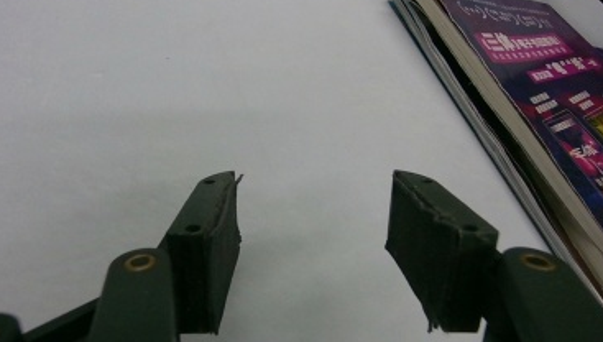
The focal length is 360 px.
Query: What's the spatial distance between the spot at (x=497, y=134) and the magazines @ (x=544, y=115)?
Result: The distance from the spot at (x=497, y=134) to the magazines @ (x=544, y=115) is 1.4 in.
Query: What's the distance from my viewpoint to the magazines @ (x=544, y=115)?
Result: The distance between the lens and the magazines @ (x=544, y=115) is 8.4 in.
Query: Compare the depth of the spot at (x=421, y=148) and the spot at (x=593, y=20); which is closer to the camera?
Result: From the camera's viewpoint, the closer of the spot at (x=421, y=148) and the spot at (x=593, y=20) is the spot at (x=421, y=148).
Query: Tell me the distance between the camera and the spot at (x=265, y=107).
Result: The estimated depth of the spot at (x=265, y=107) from the camera is 6.6 in.
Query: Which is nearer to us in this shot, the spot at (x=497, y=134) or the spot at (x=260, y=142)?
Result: The nearer to the camera, of the spot at (x=497, y=134) and the spot at (x=260, y=142), is the spot at (x=260, y=142).
